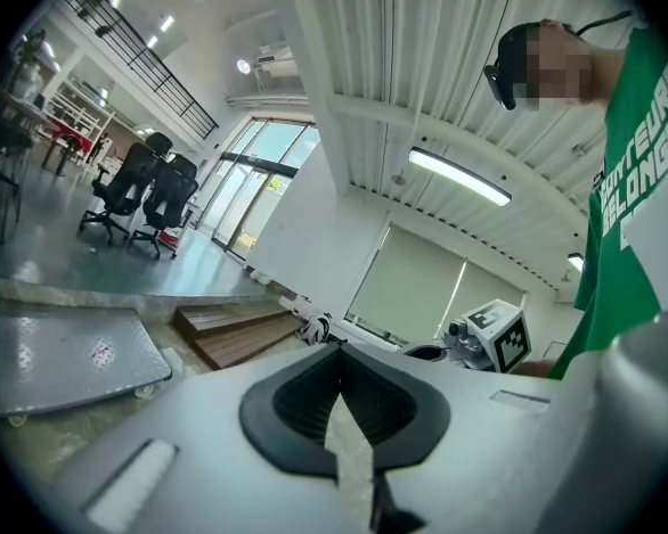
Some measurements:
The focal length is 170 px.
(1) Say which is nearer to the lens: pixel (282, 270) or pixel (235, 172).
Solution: pixel (282, 270)
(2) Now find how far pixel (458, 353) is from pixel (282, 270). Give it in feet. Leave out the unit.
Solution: 11.4
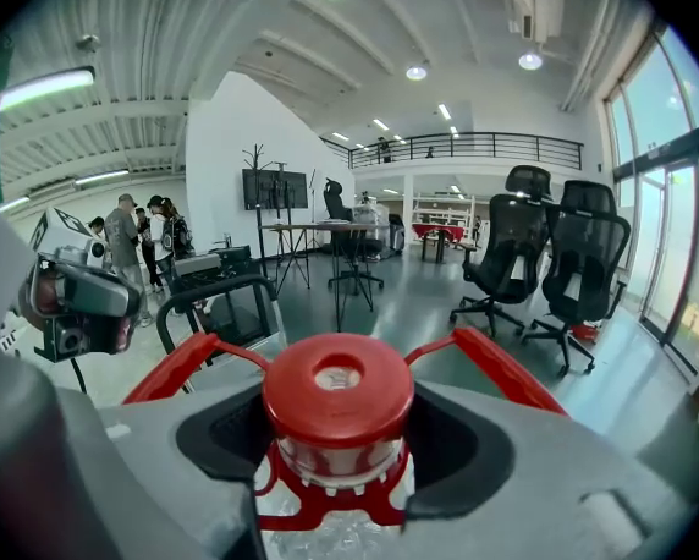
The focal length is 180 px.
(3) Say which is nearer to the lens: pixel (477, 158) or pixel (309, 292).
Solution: pixel (309, 292)
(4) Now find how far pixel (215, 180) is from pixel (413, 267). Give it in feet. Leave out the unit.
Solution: 11.5
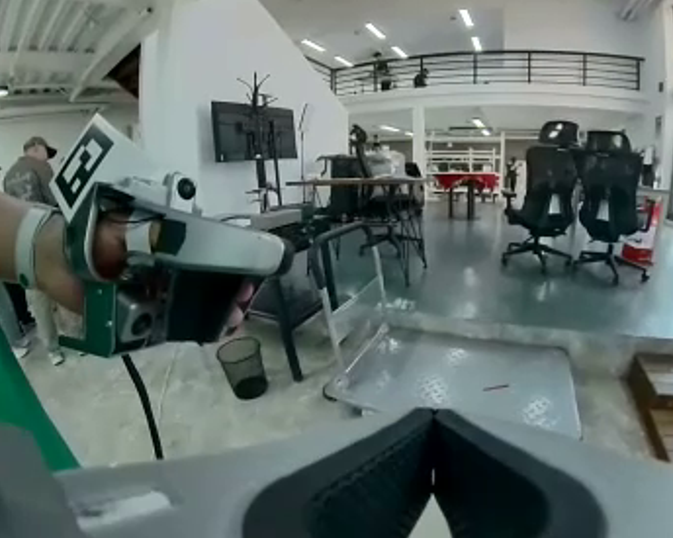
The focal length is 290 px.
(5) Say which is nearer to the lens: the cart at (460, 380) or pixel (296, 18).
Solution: cart at (460, 380)
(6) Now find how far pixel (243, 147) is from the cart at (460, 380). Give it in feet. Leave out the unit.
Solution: 11.6
